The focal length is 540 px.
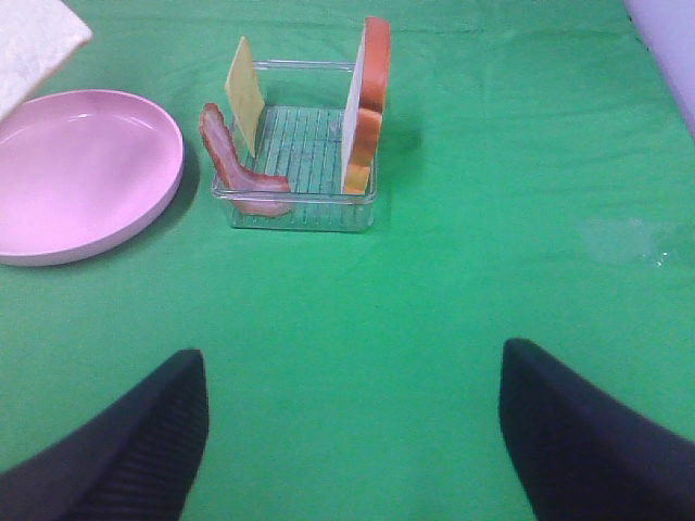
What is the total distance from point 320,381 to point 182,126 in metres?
0.316

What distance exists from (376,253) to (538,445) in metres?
0.351

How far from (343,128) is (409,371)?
0.249m

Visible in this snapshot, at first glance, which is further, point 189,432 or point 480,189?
point 480,189

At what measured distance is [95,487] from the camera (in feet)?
0.227

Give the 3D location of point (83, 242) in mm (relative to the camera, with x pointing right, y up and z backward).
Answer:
(-201, -1, -417)

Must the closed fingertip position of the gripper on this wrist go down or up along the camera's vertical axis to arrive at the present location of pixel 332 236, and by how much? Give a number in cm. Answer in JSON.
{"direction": "up", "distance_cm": 3.6}

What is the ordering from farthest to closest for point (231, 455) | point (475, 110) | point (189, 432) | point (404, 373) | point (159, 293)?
1. point (475, 110)
2. point (159, 293)
3. point (404, 373)
4. point (231, 455)
5. point (189, 432)

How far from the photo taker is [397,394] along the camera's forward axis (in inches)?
14.62

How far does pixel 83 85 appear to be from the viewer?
597 mm

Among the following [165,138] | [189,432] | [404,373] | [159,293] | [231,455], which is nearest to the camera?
[189,432]

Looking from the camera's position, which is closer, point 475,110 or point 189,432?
point 189,432

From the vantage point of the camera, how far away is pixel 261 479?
33.6 centimetres

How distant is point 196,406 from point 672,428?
0.357 meters

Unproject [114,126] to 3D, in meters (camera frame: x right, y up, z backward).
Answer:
(-0.231, 0.114, -0.542)

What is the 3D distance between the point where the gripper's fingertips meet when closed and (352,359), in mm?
273

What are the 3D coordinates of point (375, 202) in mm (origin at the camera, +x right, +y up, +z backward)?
(25, 35, -490)

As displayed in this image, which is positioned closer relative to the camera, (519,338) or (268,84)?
(519,338)

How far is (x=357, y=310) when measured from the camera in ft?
1.361

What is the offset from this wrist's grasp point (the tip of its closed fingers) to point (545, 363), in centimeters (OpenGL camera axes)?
(3.8, 0.8, 1.6)

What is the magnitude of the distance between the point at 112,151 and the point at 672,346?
502 mm

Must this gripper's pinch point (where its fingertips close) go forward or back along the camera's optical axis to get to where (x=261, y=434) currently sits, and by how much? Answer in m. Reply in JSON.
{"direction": "forward", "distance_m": 0.233}

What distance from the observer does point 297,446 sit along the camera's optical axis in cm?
34.9

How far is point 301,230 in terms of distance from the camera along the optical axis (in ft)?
1.531

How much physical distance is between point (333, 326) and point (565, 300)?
18.0 cm

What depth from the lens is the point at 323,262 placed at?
445 mm

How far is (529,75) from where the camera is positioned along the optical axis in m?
0.619
